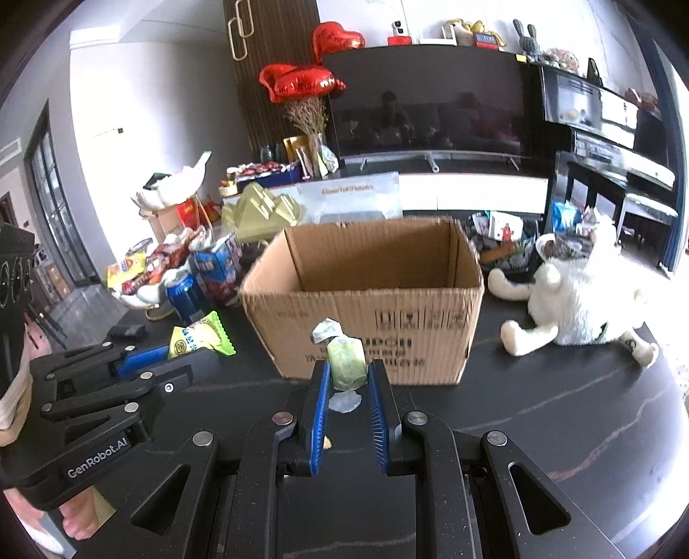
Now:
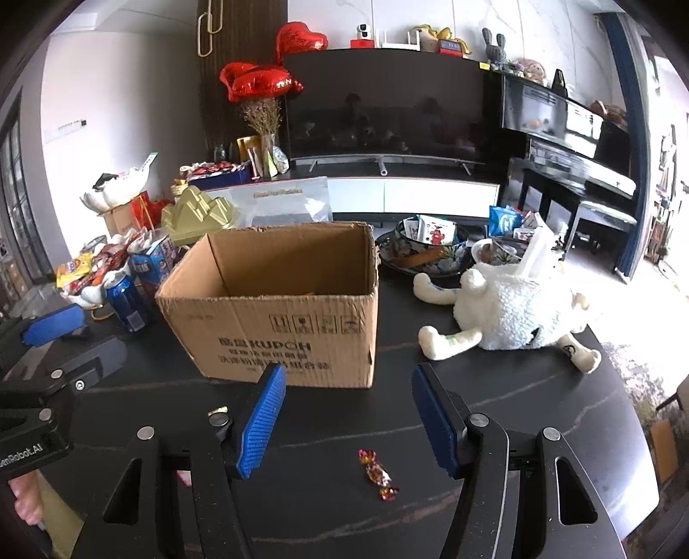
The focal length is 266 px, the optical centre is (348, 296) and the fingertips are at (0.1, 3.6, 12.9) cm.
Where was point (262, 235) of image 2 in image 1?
[345, 230]
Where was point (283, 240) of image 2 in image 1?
[367, 234]
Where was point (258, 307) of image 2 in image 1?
[364, 302]
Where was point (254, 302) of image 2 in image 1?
[361, 297]
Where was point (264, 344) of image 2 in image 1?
[362, 342]
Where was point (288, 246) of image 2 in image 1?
[373, 241]
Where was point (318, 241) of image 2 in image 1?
[404, 235]
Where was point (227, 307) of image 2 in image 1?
[328, 303]
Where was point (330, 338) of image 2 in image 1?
[433, 333]
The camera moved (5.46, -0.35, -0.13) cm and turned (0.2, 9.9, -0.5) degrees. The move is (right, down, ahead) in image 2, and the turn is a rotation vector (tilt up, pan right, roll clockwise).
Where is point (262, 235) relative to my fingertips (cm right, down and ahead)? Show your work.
Same point in image 1: (345, 230)
Lens distortion: too large to triangulate
Depth ≈ 34.0 cm
Right of the camera ≈ -11.6 cm
Down from the camera ≈ -8.2 cm
From the fingertips = (right, down, depth) − fingertips = (-11.6, -8.2, 34.0) − (0.1, 3.6, 12.9) = (-11.7, -11.8, 21.1) cm
If I closed now, would that point be between the fingertips? no
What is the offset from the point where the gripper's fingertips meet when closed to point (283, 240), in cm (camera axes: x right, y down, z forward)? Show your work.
Same point in image 1: (367, 234)
Lens distortion: too large to triangulate
Depth ≈ 34.3 cm
Right of the camera ≈ -8.7 cm
Down from the camera ≈ -7.5 cm
From the fingertips = (right, down, depth) − fingertips = (-8.7, -7.5, 34.3) − (0.1, 3.6, 12.9) = (-8.8, -11.1, 21.4) cm
If I closed now, would that point be between the fingertips? no
